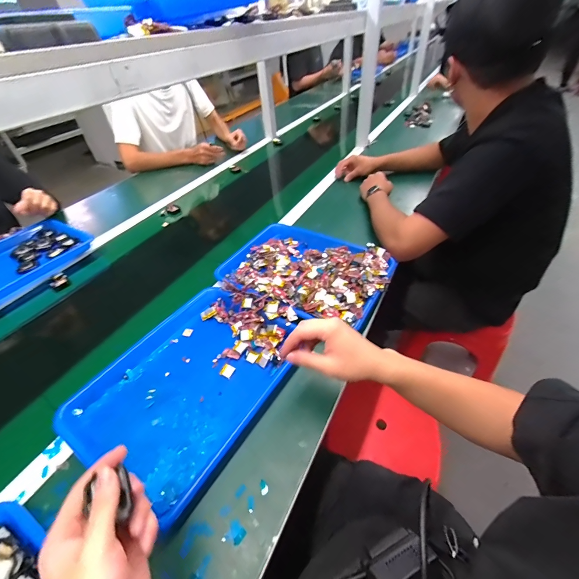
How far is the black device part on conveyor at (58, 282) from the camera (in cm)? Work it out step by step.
Endpoints: (50, 287), (68, 277)
Real span ≈ 4.8 cm
Span in pixels = √((68 − 50)² + (287 − 277)²) = 21 px
Focal length ≈ 290 px
Depth = focal length × real span ÷ span in pixels = 290 × 4.8 ÷ 21 = 66.3 cm
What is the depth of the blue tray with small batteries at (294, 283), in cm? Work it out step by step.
Endpoints: (222, 263), (376, 300)
Real span ≈ 33.6 cm
Span in pixels = √((376 − 222)² + (300 − 263)²) = 158 px
Depth = focal length × real span ÷ span in pixels = 290 × 33.6 ÷ 158 = 61.7 cm
